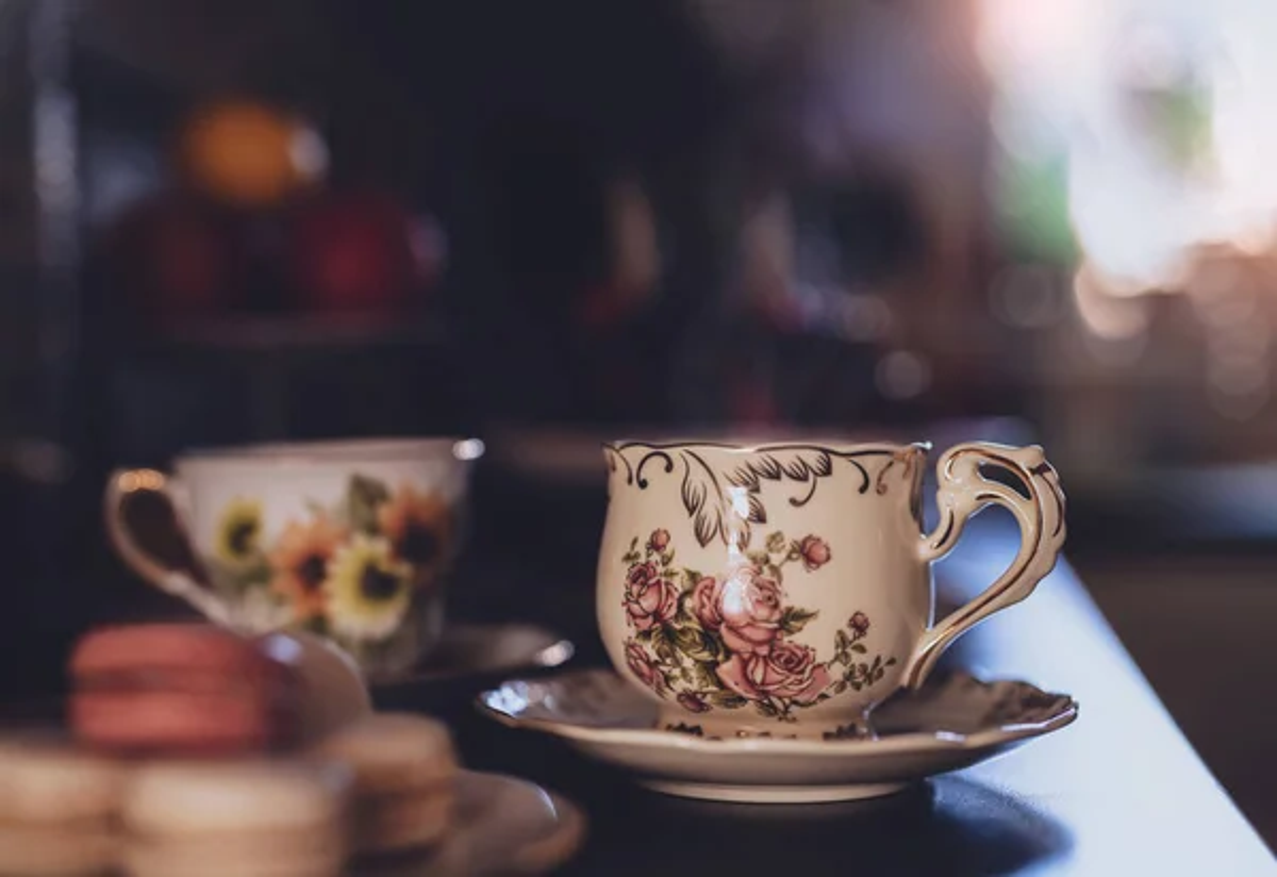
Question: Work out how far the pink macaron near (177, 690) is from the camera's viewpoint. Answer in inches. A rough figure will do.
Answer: About 22 inches.

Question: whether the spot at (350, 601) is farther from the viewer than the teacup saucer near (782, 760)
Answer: Yes.

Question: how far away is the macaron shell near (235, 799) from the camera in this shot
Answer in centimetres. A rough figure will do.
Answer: About 53 centimetres.

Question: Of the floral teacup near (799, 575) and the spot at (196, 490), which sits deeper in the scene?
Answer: The spot at (196, 490).

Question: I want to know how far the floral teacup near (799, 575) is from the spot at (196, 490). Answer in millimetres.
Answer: About 214 millimetres.

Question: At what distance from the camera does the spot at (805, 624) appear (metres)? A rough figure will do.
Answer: About 0.68 metres.

